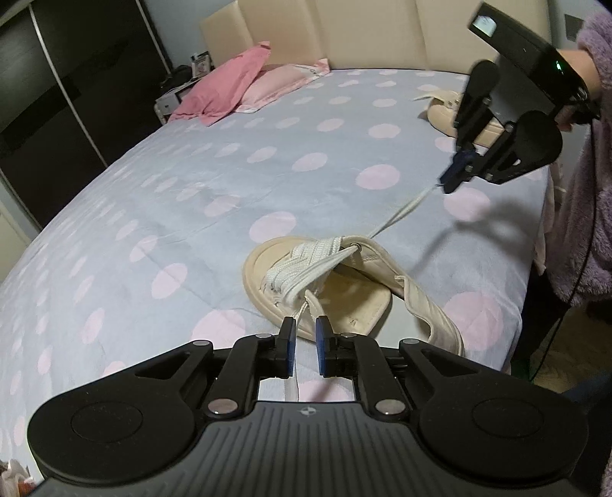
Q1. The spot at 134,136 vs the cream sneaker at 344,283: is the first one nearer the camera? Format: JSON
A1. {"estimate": false}

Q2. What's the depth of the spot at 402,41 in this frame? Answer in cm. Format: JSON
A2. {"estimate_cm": 79.0}

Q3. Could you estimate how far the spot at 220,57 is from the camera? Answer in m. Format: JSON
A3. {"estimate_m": 1.407}

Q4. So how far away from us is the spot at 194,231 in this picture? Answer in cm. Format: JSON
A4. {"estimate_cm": 48.7}

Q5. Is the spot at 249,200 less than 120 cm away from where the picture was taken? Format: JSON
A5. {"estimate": true}

